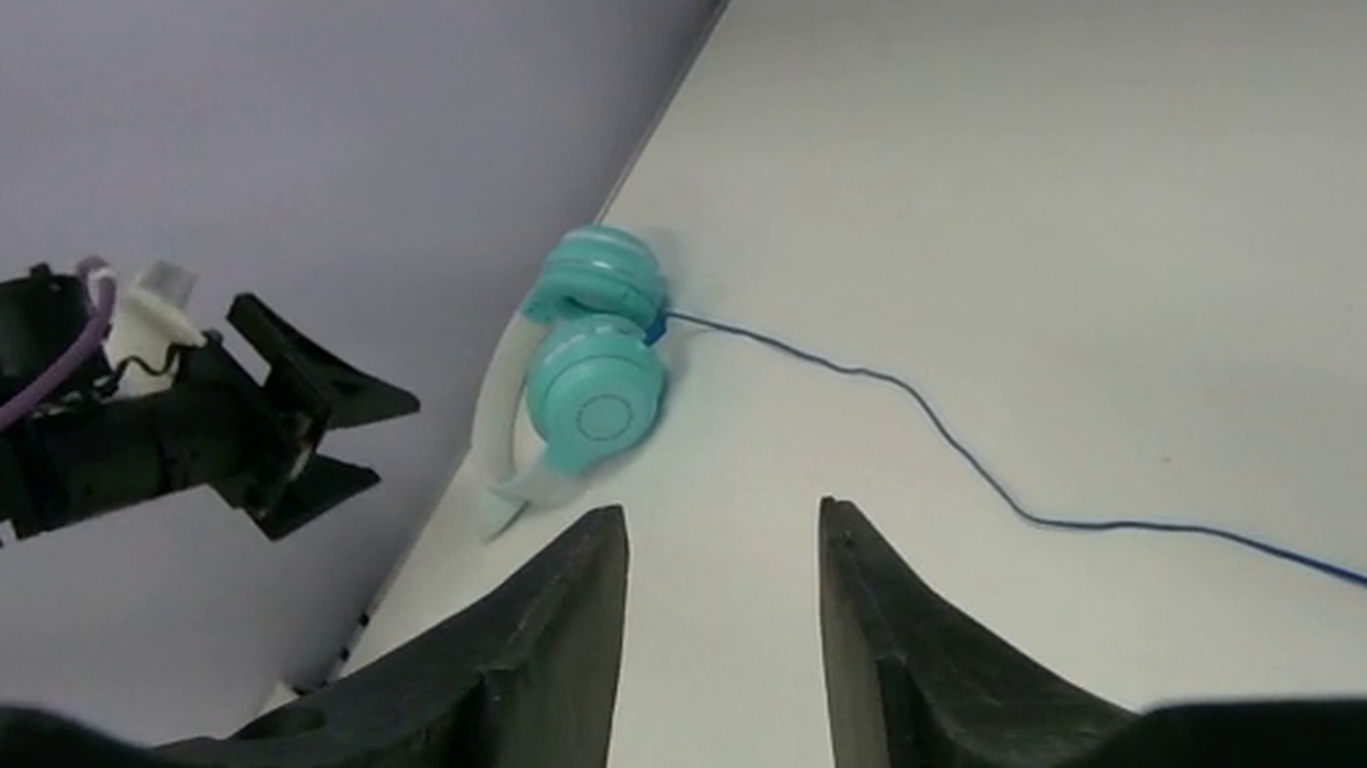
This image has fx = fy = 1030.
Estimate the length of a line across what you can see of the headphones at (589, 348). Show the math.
Physical size: about 19.5 cm
Edge pixels: (532, 505), (631, 234)
Apparent size = sqrt((631 - 532)^2 + (505 - 234)^2) = 289 px
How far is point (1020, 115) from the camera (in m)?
0.565
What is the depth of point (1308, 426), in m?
0.389
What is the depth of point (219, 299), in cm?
70.2
